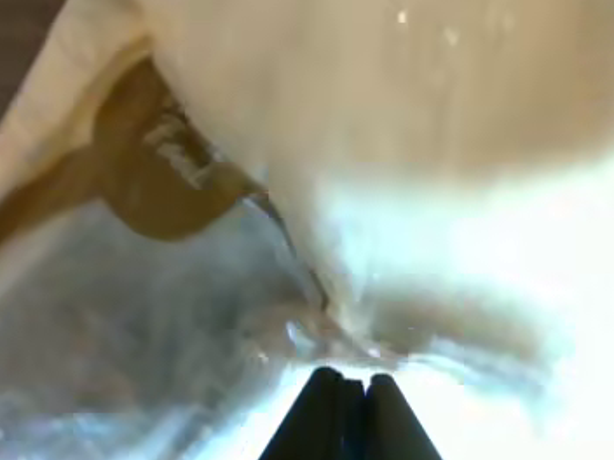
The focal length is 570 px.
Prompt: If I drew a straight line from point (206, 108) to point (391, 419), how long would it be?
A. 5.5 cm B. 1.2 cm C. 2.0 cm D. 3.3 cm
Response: A

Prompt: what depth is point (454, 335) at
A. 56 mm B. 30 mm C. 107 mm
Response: C

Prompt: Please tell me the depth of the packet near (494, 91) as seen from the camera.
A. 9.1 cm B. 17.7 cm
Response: A

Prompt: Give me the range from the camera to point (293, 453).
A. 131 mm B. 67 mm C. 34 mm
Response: B

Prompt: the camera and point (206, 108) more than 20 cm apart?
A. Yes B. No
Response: B

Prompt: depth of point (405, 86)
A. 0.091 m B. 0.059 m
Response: A

